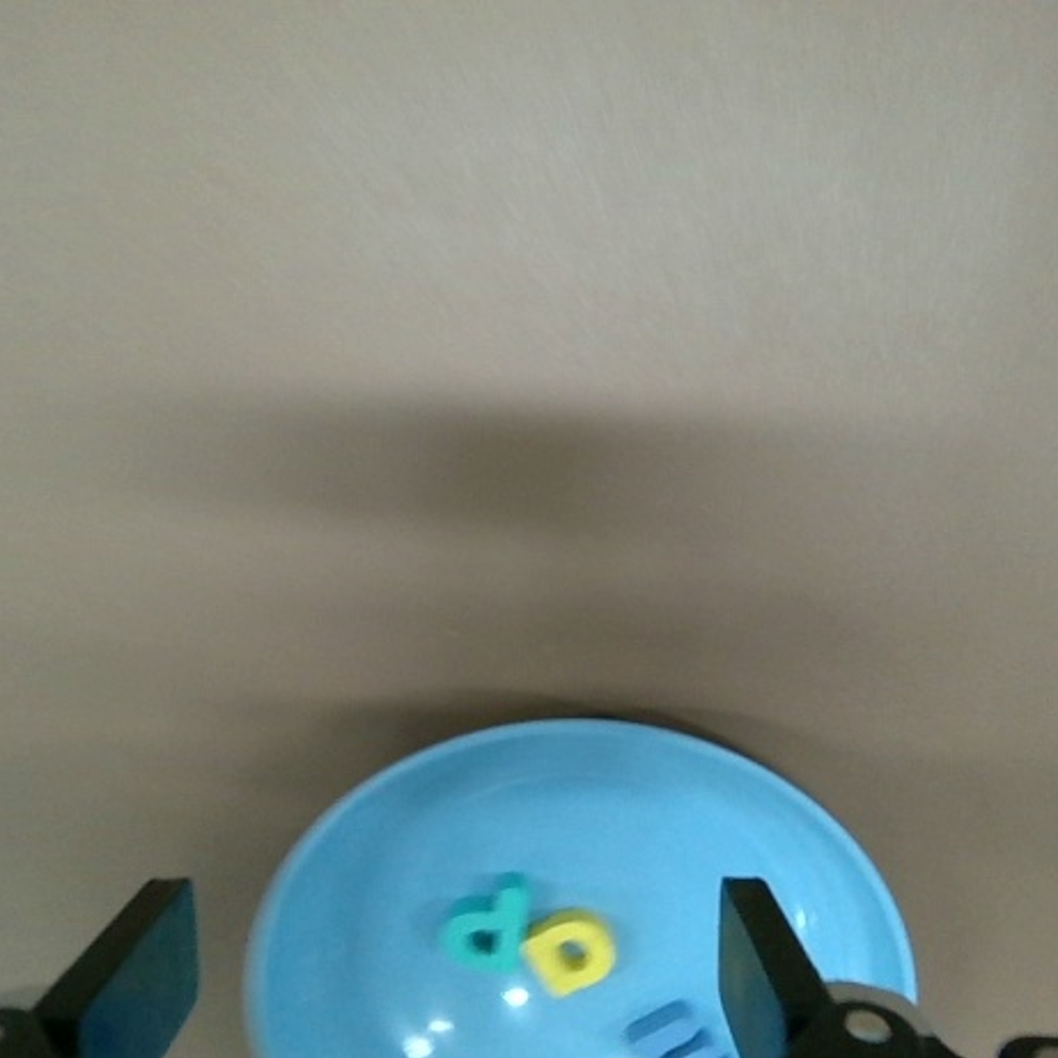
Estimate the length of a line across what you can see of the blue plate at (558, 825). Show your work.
Physical size: about 18.3 cm
Opposite edges: (262, 911), (896, 911)
Apparent size = 896 - 262 = 634 px
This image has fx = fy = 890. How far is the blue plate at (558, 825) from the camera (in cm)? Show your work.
Distance from the camera = focal length * physical size / apparent size = 890 * 18.3 / 634 = 25.7 cm
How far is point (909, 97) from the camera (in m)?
0.216
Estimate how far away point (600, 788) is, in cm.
26.5
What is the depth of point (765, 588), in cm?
25.1
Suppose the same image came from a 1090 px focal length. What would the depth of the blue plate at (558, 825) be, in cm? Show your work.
Distance from the camera = focal length * physical size / apparent size = 1090 * 18.3 / 634 = 31.5 cm
